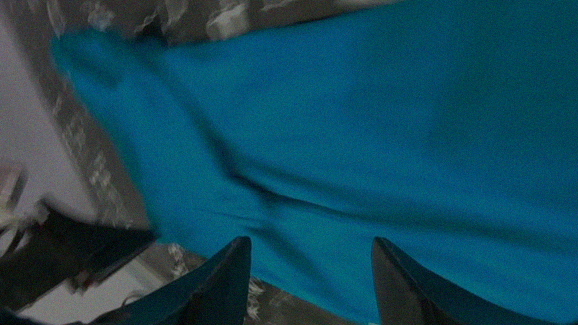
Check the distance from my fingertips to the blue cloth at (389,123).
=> 7.6 cm away.
